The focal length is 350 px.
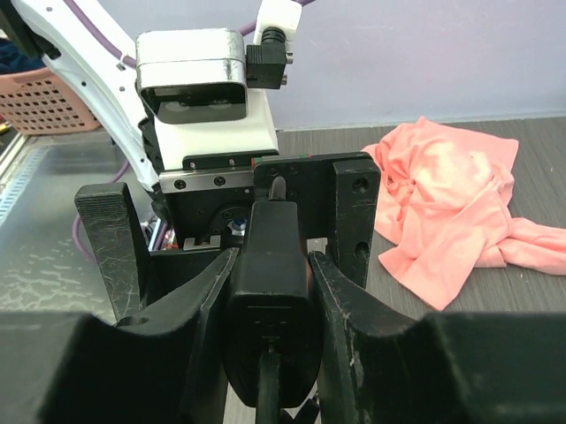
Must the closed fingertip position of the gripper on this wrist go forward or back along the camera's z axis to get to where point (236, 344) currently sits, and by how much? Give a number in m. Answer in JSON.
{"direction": "back", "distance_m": 0.053}

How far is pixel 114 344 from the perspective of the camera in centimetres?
4.4

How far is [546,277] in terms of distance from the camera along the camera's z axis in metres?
0.480

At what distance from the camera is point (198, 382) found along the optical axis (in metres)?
0.077

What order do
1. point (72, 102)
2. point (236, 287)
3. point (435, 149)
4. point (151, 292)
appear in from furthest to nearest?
point (72, 102) > point (435, 149) > point (151, 292) > point (236, 287)

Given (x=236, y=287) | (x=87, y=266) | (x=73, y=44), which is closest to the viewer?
(x=236, y=287)

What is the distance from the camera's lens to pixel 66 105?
76.1 centimetres

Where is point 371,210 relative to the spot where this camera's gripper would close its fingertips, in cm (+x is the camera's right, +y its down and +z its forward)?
(4.7, -2.0, 1.8)

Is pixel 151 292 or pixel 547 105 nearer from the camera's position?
pixel 151 292

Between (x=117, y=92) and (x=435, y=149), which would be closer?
(x=117, y=92)

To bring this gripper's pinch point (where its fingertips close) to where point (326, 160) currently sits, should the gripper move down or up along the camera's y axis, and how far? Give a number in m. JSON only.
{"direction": "up", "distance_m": 0.045}

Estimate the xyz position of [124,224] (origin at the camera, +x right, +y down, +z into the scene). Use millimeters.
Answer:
(-70, 4, 157)

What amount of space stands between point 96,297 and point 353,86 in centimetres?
61.5

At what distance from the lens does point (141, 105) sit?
0.306 m

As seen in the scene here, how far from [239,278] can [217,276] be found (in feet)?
0.052

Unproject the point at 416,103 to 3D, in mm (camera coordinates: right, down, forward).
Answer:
(290, -235, 722)

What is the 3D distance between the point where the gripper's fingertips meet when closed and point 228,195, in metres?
0.057

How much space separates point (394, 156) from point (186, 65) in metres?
0.491

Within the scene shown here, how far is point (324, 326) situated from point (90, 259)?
2.019 feet

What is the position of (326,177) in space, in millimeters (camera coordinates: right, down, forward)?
(24, -19, 173)

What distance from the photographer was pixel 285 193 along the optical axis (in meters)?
0.165

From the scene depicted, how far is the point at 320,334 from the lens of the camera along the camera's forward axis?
0.099m

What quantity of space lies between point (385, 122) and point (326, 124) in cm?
12.3

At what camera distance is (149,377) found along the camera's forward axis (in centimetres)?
5.6

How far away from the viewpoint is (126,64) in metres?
0.303

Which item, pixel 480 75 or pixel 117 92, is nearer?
pixel 117 92

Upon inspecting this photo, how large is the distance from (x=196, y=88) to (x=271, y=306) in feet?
0.296
